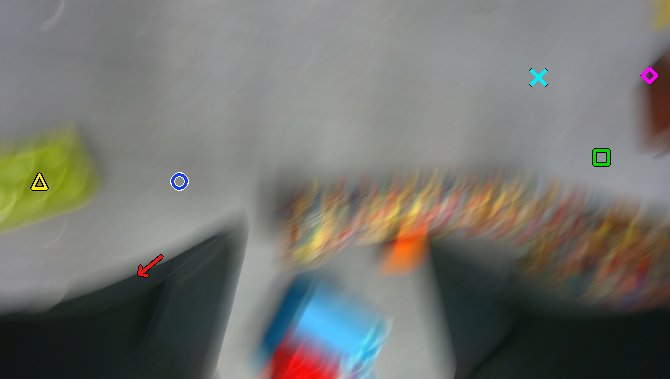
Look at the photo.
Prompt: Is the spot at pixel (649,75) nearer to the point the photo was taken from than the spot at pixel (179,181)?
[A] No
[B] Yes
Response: A

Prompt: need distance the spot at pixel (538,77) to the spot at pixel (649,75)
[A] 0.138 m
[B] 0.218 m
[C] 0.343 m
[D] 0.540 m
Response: B

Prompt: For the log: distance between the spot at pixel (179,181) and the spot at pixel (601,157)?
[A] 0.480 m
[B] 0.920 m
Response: A

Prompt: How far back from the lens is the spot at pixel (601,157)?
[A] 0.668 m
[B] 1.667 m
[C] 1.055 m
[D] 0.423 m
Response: D

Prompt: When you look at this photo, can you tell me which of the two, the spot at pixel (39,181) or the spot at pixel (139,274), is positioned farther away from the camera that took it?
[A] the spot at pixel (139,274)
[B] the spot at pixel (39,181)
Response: B

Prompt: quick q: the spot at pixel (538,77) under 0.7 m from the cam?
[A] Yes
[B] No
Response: A

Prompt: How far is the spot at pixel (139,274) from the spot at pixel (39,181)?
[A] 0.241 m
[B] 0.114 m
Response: B

